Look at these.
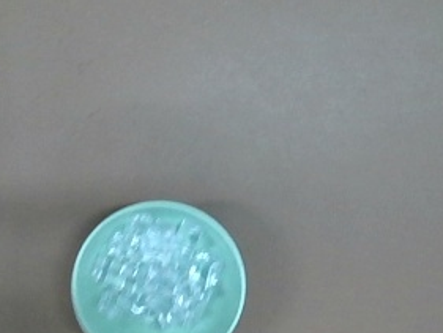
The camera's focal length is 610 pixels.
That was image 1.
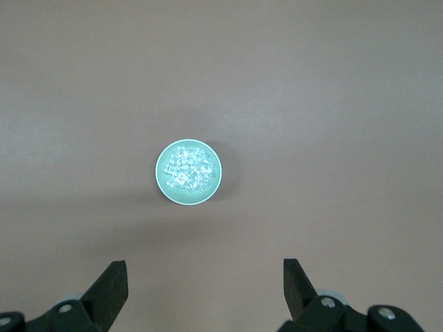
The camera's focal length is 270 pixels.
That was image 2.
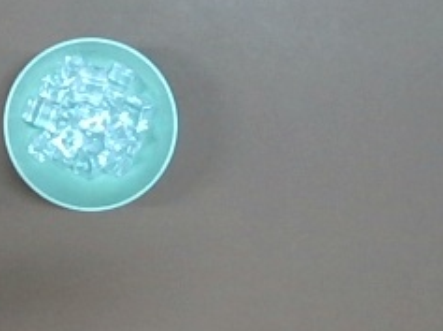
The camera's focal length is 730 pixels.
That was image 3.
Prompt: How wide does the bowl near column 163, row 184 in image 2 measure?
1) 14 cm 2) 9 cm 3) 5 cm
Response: 1

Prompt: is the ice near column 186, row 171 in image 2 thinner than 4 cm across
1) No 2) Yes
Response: 1

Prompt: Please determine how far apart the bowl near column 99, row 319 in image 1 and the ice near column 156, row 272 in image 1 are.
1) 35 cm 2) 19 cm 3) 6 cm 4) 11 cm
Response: 3

